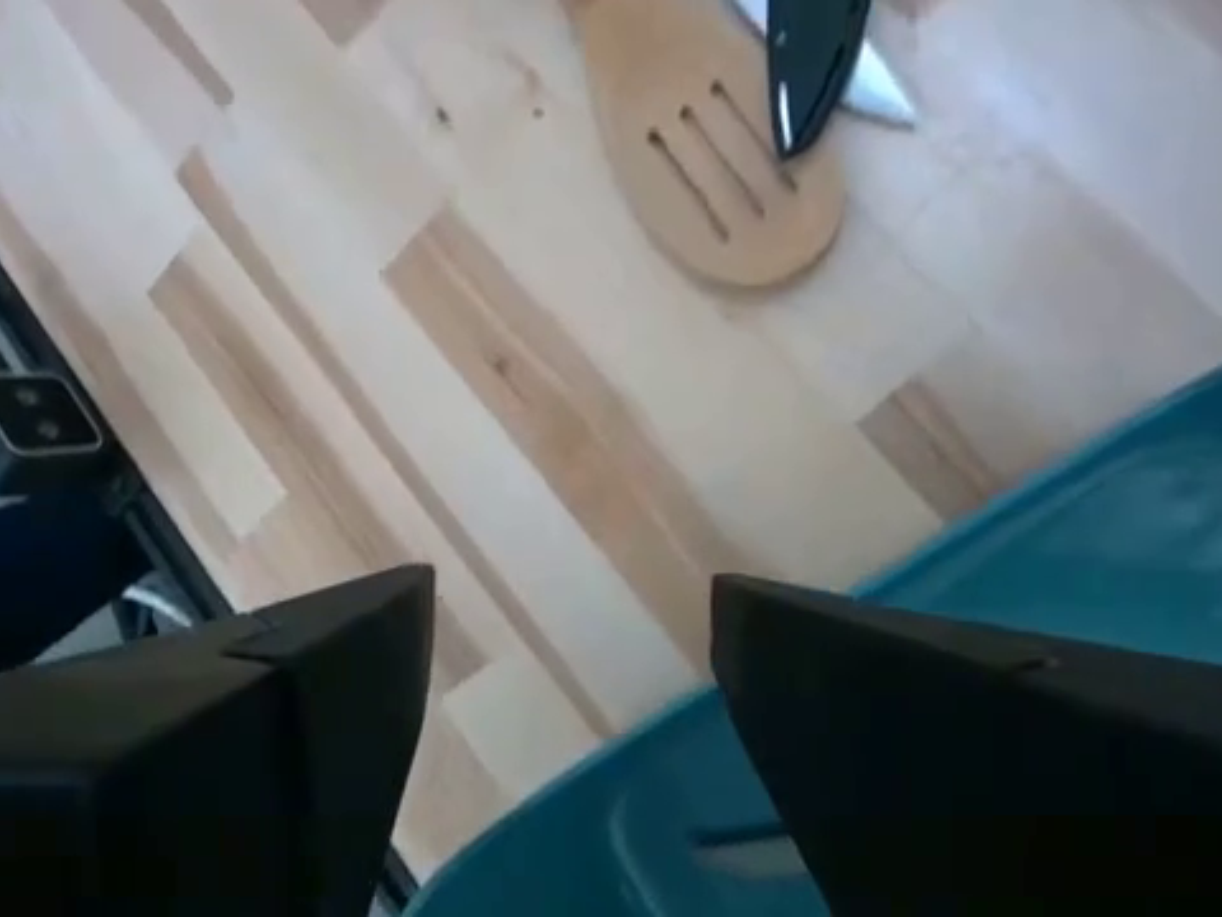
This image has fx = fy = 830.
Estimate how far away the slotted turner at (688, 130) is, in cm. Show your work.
True span ~ 5.5 cm
Edge pixels: (617, 179), (765, 80)
Span in the image = sqrt((765 - 617)**2 + (179 - 80)**2) = 178 px
Depth = focal length * true span / span in the image = 830 * 5.5 / 178 = 25.6 cm
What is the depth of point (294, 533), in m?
0.333
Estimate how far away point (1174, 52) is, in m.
0.222
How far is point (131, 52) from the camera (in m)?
0.353
